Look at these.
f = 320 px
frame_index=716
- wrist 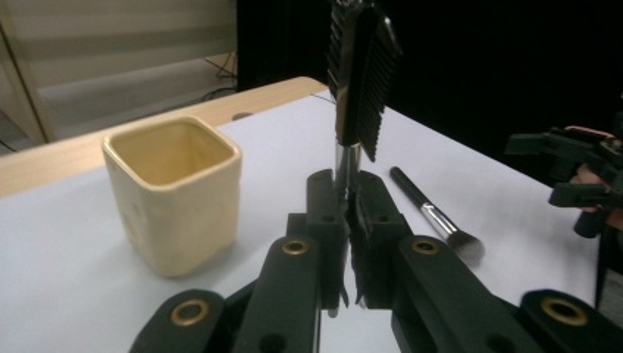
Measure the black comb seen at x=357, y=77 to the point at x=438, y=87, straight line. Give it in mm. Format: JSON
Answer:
{"result_mm": 980}
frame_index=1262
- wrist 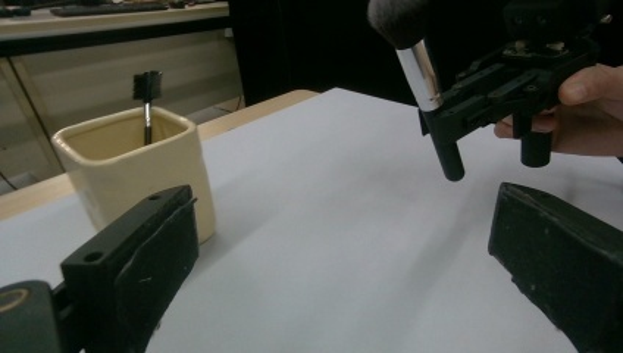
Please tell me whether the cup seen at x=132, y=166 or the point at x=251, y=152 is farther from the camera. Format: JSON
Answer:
{"result": "point at x=251, y=152"}
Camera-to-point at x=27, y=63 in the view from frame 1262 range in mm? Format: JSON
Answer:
{"result_mm": 1083}
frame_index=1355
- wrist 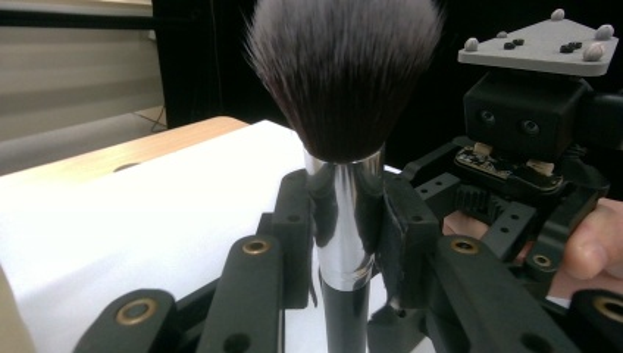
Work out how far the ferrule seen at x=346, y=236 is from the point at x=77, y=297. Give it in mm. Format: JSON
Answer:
{"result_mm": 236}
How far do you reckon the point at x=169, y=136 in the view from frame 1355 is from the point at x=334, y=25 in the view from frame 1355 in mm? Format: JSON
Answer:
{"result_mm": 512}
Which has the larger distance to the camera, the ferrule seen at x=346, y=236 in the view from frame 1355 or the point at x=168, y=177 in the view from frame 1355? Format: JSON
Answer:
{"result": "point at x=168, y=177 in the view from frame 1355"}
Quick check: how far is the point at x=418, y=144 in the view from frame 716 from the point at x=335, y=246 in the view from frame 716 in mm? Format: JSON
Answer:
{"result_mm": 499}
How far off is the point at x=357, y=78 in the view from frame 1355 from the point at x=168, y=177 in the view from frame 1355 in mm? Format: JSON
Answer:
{"result_mm": 361}
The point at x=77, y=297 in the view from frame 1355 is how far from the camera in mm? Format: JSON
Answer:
{"result_mm": 226}
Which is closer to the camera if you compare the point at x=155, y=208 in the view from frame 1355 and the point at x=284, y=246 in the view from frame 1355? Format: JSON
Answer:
{"result": "point at x=284, y=246 in the view from frame 1355"}
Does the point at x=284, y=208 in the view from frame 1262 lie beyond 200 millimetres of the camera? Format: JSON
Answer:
{"result": true}
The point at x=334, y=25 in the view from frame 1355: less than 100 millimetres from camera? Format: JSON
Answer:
{"result": true}
